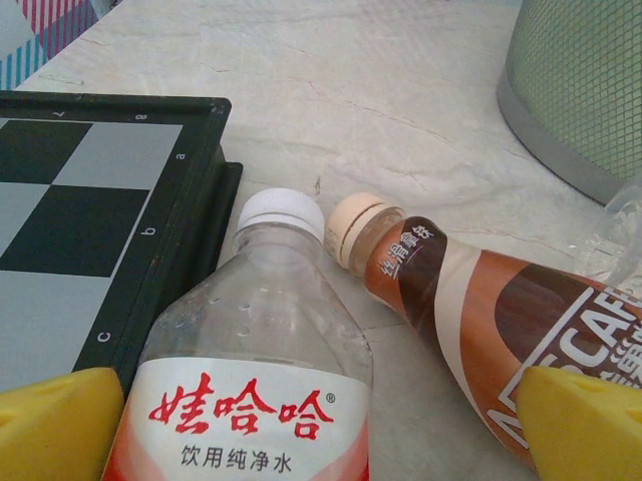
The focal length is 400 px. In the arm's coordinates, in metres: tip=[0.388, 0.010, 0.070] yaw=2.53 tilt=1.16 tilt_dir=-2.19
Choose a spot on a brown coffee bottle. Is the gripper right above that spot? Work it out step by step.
Brown coffee bottle: at (471, 301)
Where the gripper would land: (318, 390)
Error right in the image ≈ 0.045 m
Error up in the image ≈ 0.029 m
Image right, in the arm's axes = (cos(yaw), sin(yaw)) = (cos(2.53), sin(2.53)) = (-0.819, 0.574)
Image up, in the arm's axes = (-sin(yaw), cos(yaw)) = (-0.574, -0.819)
Move = error right × image right + error up × image up = 0.045 × (-0.819, 0.574) + 0.029 × (-0.574, -0.819) = (-0.054, 0.002) m
Goal = tip + move = (0.388, 0.010) + (-0.054, 0.002) = (0.334, 0.012) m
Distance to move = √((-0.054)² + 0.002²) = 0.054 m
Lined up (within 0.02 m)? 0.054 ≥ 0.02, so no
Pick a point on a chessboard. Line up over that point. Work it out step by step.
Chessboard: at (90, 200)
Where the gripper would land: (318, 390)
Error right in the image ≈ -0.085 m
Error up in the image ≈ 0.074 m
Image right, in the arm's axes = (cos(yaw), sin(yaw)) = (cos(2.53), sin(2.53)) = (-0.819, 0.574)
Image up, in the arm's axes = (-sin(yaw), cos(yaw)) = (-0.574, -0.819)
Move = error right × image right + error up × image up = -0.085 × (-0.819, 0.574) + 0.074 × (-0.574, -0.819) = (0.027, -0.109) m
Goal = tip + move = (0.388, 0.010) + (0.027, -0.109) = (0.415, -0.099) m
Distance to move = √(0.027² + (-0.109)²) = 0.112 m
Lined up before the move (within 0.02 m)? 0.112 ≥ 0.02, so no
